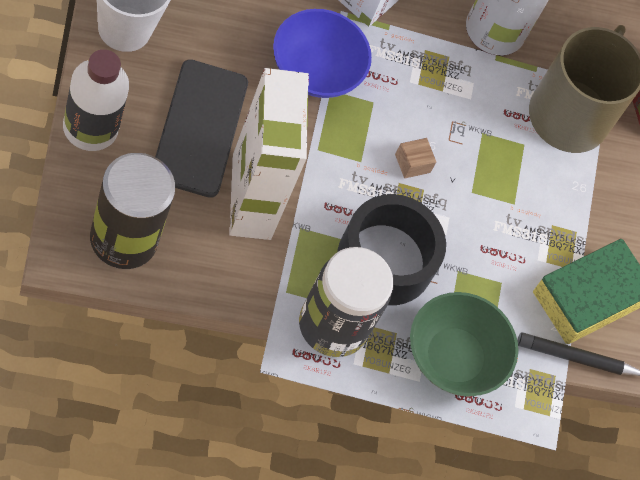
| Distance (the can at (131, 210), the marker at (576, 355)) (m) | 0.47 |
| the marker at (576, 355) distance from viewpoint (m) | 1.92 |
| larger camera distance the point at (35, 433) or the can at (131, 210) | point at (35, 433) |
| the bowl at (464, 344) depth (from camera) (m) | 1.91 |
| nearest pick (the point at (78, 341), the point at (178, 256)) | point at (178, 256) |
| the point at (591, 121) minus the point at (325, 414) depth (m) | -0.75 |
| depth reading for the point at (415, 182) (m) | 1.98 |
